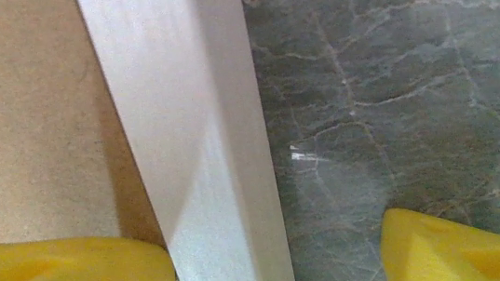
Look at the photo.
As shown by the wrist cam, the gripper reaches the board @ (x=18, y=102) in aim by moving up.
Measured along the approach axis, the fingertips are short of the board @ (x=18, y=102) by 0.008 meters.
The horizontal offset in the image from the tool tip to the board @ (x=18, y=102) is 0.057 meters left.
